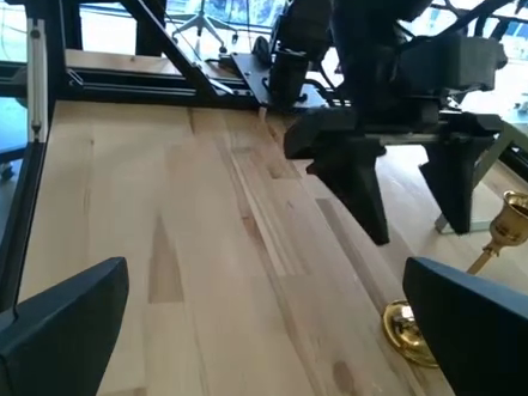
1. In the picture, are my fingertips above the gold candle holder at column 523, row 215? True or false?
False.
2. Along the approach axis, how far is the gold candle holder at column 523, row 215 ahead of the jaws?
The forward offset of the gold candle holder at column 523, row 215 from the gripper's fingertips along the approach axis is 13.9 centimetres.
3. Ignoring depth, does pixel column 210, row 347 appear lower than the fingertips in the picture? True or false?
True.
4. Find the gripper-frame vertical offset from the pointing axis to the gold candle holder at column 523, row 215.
For the arm to point straight at the gold candle holder at column 523, row 215, its up/down shift in the gripper's own frame is 4.0 centimetres down.
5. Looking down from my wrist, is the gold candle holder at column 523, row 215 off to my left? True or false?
False.
